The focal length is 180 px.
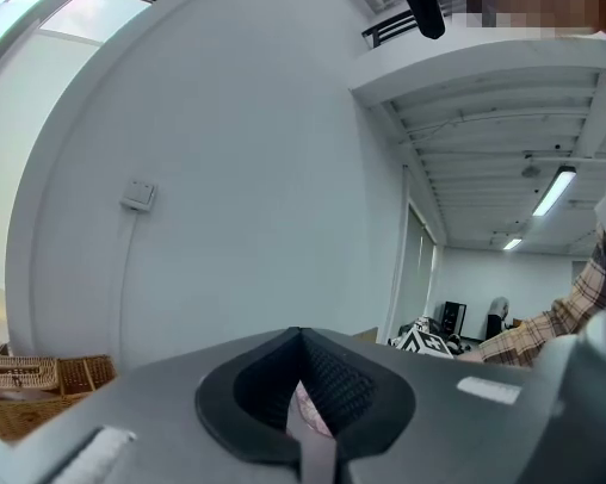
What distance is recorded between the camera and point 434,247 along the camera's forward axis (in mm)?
4103

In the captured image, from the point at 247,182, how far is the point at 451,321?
5.641 meters

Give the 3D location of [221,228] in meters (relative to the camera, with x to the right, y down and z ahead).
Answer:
(-0.266, -0.046, 0.553)

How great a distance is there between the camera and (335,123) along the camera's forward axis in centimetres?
92.5

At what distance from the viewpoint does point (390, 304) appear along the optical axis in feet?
5.214

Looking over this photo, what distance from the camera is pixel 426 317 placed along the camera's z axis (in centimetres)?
364.2

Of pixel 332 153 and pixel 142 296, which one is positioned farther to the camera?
pixel 332 153

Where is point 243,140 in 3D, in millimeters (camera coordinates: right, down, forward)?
(-211, -371, 583)

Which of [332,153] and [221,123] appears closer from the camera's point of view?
[221,123]

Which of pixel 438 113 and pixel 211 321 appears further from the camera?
pixel 438 113

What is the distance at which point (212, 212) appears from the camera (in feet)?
1.749

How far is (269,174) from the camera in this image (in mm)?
662

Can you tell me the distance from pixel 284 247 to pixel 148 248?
47.8cm

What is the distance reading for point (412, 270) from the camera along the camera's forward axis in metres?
2.619

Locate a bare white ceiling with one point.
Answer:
[475, 135]

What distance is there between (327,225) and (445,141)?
1744 millimetres

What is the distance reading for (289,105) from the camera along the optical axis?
0.705 metres

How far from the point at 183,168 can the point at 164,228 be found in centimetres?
18.8
